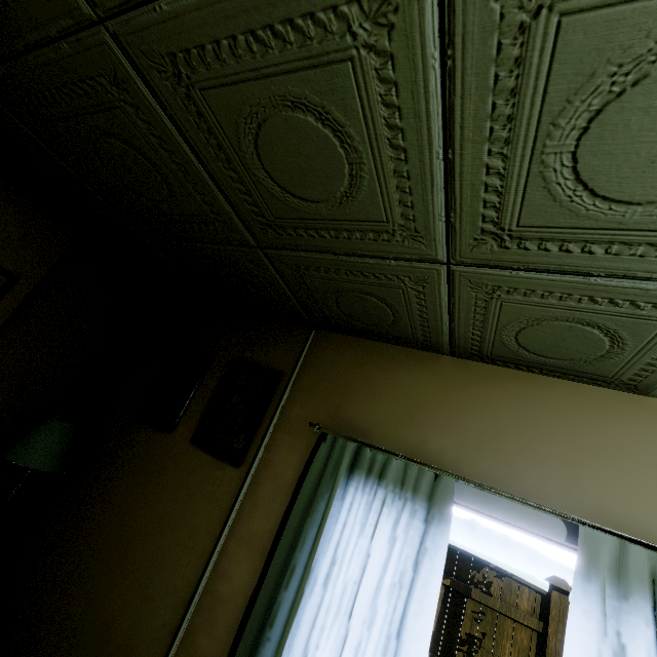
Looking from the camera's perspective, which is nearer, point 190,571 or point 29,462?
point 190,571

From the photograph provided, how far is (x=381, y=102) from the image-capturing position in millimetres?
905

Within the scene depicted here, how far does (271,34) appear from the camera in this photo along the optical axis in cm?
86

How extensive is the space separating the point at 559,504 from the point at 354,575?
106cm

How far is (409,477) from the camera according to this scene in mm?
1791

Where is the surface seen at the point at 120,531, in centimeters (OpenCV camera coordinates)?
(-141, 138, 223)

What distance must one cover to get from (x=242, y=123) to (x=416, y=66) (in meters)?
0.61

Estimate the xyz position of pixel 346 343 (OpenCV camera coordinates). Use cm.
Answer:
(13, 11, 240)

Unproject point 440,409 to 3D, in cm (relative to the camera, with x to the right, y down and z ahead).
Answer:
(67, 48, 197)

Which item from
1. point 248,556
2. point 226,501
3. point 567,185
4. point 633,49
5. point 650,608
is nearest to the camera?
point 633,49

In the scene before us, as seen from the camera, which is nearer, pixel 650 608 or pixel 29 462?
pixel 650 608

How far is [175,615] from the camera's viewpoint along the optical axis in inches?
73.6

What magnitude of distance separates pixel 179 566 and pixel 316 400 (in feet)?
4.21

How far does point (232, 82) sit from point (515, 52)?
2.57 feet

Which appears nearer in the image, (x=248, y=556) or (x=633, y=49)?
(x=633, y=49)

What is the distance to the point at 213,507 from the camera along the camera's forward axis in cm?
211

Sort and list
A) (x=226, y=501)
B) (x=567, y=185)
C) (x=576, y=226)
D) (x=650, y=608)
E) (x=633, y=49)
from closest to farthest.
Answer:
(x=633, y=49)
(x=567, y=185)
(x=576, y=226)
(x=650, y=608)
(x=226, y=501)

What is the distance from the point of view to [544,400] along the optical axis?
182cm

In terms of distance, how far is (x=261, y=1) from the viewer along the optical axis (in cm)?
80

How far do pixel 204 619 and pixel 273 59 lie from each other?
2575mm

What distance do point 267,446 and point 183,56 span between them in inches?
79.2

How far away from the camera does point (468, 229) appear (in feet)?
3.85

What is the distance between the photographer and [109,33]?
103 cm
